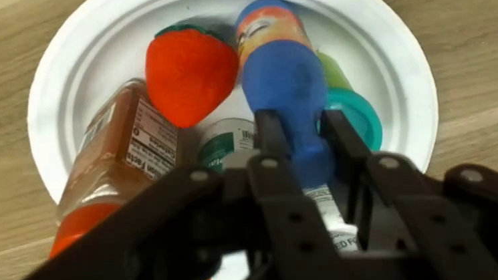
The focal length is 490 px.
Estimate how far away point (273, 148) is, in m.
0.138
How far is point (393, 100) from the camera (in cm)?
25.8
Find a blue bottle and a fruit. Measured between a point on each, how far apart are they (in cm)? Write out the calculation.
Blue bottle: pixel (286, 80), depth ≈ 17.5 cm
Fruit: pixel (190, 75), depth ≈ 22.0 cm
Difference in the image plane ≈ 3.6 cm
Depth difference = 22.0 - 17.5 = 4.5 cm
Total distance = √(difference in the image plane² + depth difference²) = √(3.6² + 4.5²) = 5.8 cm
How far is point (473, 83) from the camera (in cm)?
27.0
